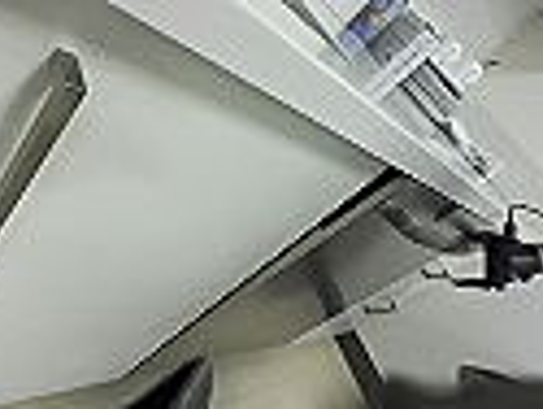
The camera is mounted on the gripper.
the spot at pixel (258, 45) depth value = 25 centimeters
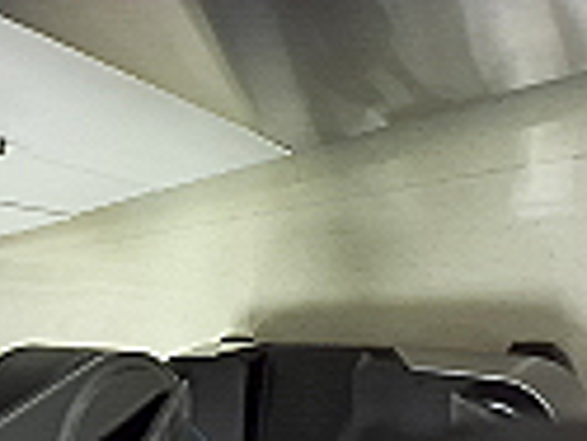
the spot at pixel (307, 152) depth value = 104 centimeters
